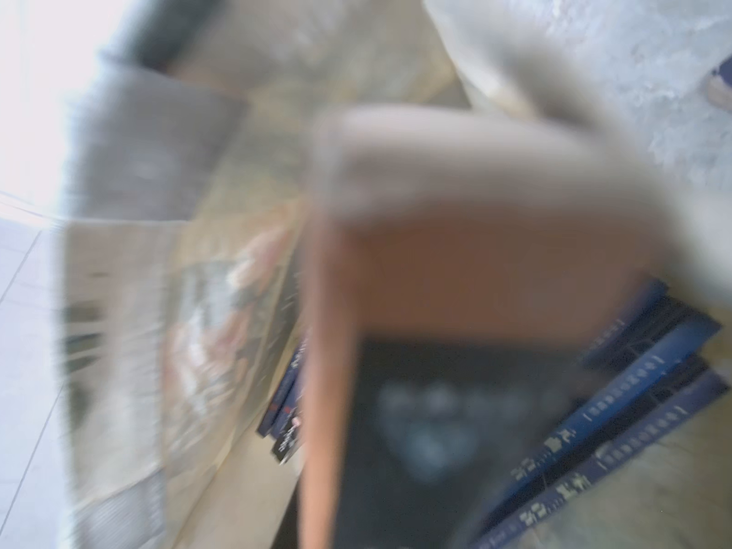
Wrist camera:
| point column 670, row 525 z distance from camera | 15.6 cm |
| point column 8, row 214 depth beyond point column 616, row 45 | 32.8 cm |
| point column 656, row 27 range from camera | 23.7 cm |
